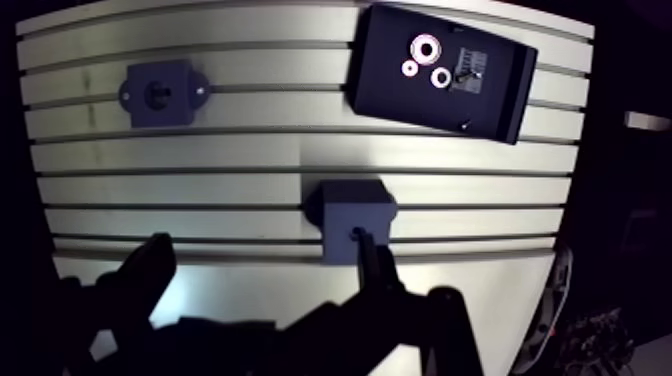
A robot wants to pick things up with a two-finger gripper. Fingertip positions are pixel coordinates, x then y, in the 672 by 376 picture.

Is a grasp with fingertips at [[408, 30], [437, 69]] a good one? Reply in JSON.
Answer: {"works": true}

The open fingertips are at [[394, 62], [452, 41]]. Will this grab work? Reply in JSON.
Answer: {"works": true}

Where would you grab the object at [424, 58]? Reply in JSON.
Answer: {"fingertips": [[423, 27], [423, 74]]}

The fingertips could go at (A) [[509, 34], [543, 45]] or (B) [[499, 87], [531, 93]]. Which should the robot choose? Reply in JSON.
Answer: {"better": "B", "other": "off_balance"}

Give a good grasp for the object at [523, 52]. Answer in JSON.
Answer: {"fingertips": [[494, 105], [534, 80]]}

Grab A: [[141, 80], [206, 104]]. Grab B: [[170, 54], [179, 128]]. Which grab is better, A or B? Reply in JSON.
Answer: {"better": "B", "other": "finger_hits_object"}

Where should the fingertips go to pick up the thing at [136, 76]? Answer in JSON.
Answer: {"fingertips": [[169, 54], [172, 129]]}

